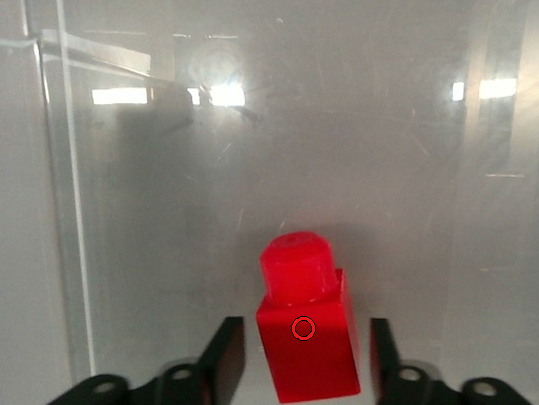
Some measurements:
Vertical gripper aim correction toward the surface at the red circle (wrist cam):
up
